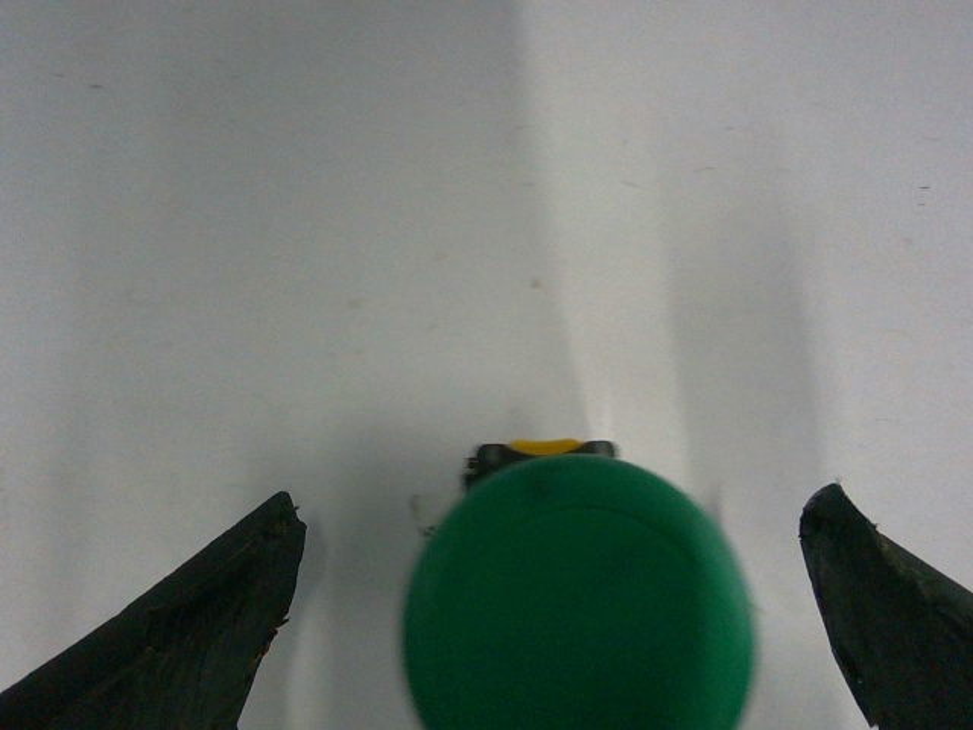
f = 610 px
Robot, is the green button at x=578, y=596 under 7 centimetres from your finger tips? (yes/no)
yes
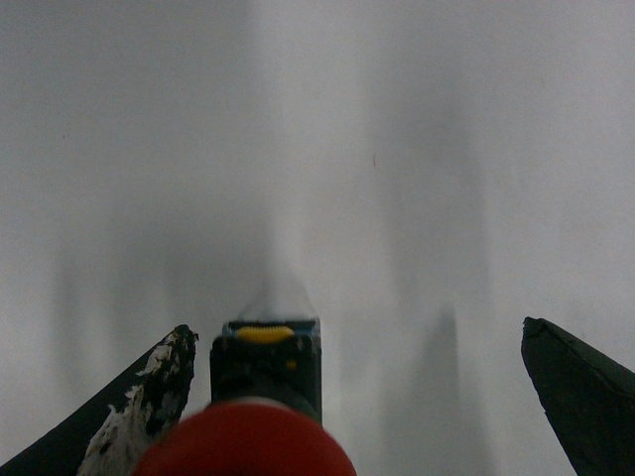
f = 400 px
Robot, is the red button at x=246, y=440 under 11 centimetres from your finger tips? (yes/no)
yes
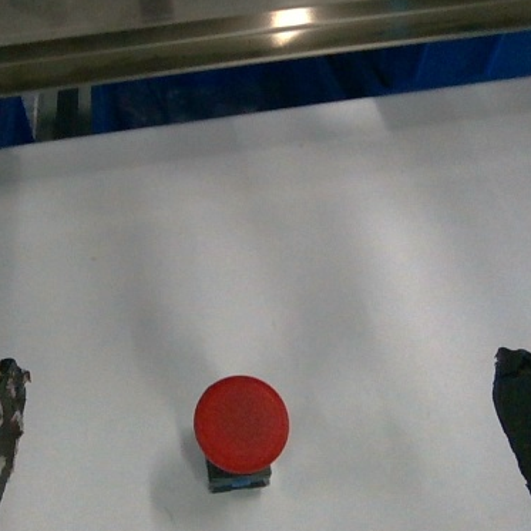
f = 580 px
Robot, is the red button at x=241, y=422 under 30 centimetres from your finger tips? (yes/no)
yes
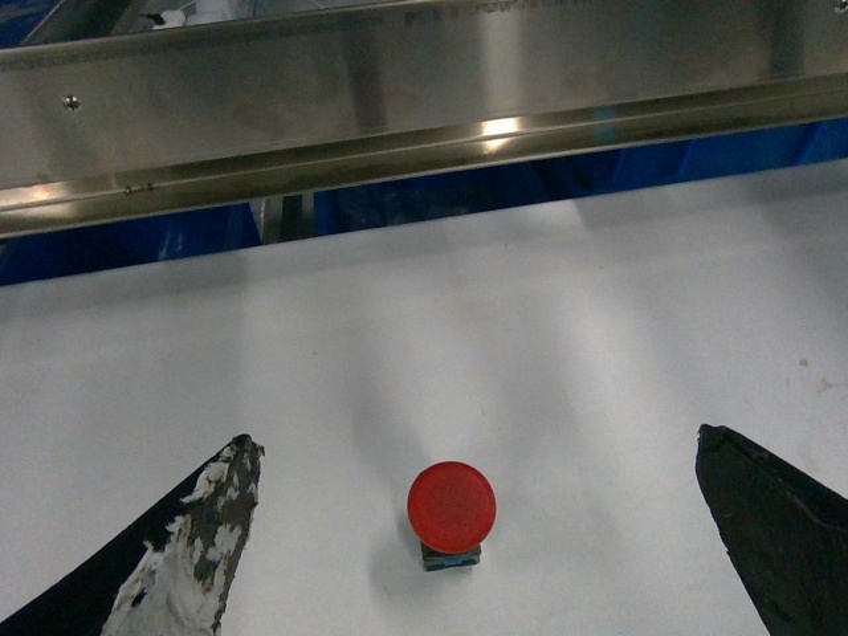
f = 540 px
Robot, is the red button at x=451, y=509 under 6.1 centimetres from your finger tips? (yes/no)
no
